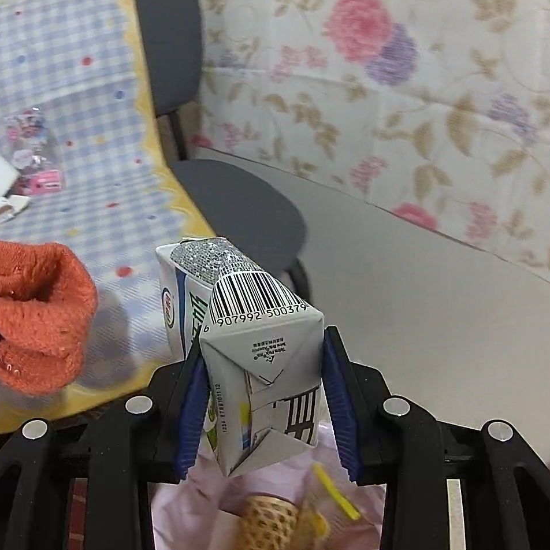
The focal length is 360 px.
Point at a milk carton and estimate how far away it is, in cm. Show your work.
Location: (260, 336)
Opposite edges: (204, 359), (323, 319)
Apparent span = √((323 − 204)² + (359 − 319)²) = 126 px
Actual span ≈ 3.9 cm
Depth = focal length × actual span / apparent span = 360 × 3.9 / 126 = 11.1 cm
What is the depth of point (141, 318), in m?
0.286
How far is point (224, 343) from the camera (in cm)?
10.0
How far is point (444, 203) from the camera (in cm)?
46.3
